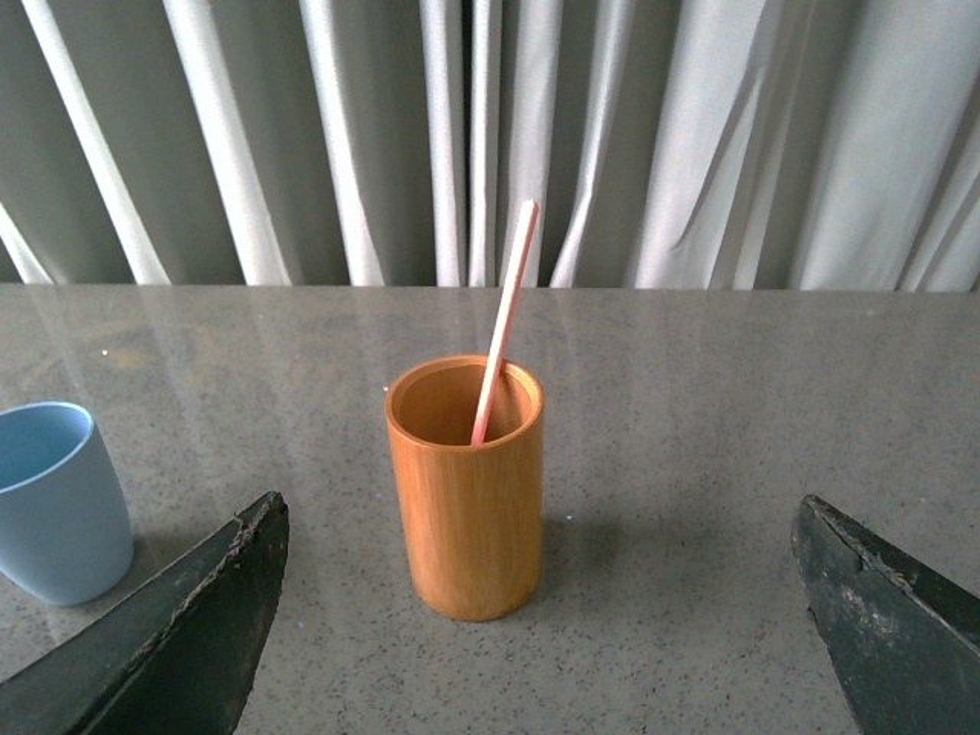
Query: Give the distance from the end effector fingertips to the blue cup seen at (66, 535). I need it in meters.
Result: Around 0.330 m to the blue cup seen at (66, 535).
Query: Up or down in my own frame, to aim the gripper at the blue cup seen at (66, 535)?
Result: In the gripper's frame, the vertical direction toward the blue cup seen at (66, 535) is down.
